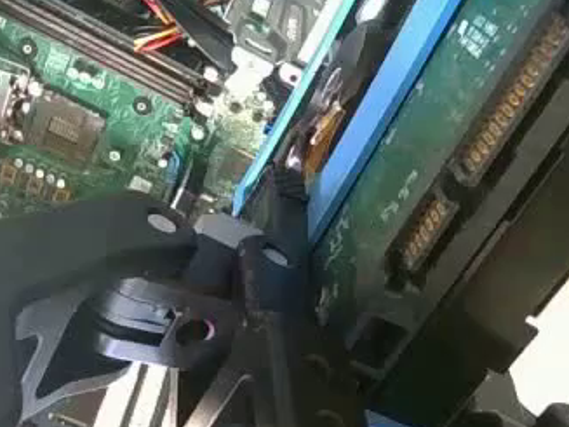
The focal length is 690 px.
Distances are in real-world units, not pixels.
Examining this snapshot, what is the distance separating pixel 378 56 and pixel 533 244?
0.230 ft

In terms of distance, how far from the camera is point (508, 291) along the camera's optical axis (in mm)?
99

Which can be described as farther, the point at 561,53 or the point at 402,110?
the point at 402,110

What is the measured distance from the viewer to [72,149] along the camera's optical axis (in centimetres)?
45.7

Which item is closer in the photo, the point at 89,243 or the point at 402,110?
the point at 89,243

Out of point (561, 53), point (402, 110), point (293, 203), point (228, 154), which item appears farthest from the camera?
point (228, 154)

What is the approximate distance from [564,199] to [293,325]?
41 mm

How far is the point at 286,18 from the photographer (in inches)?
16.52

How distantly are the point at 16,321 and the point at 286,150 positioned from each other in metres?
0.12

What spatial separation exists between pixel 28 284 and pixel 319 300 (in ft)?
0.17

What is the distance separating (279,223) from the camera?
137 mm

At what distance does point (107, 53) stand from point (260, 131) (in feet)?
0.34

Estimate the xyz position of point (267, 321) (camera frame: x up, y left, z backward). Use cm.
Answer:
(-1.6, 0.2, -9.8)

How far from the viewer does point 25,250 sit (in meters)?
0.09

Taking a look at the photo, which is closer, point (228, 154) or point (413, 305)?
point (413, 305)

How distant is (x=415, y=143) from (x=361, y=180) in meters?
0.02

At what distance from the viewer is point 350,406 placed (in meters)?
0.08

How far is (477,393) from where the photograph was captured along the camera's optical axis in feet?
0.36

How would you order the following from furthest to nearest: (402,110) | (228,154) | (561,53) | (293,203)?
(228,154)
(293,203)
(402,110)
(561,53)

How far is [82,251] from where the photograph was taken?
9.4 cm

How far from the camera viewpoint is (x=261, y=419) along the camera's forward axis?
0.262 feet

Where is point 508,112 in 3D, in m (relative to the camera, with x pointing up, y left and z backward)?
(0.013, -0.030, -0.094)

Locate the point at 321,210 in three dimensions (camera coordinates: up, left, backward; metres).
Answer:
(0.001, -0.007, -0.136)
